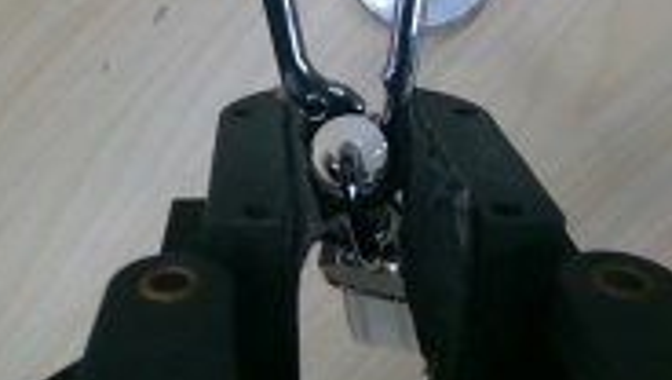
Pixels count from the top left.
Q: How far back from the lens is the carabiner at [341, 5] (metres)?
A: approx. 0.323 metres
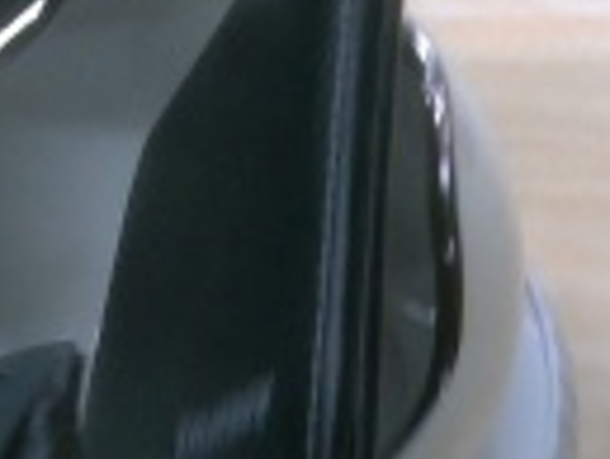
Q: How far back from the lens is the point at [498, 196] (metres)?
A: approx. 0.178 metres
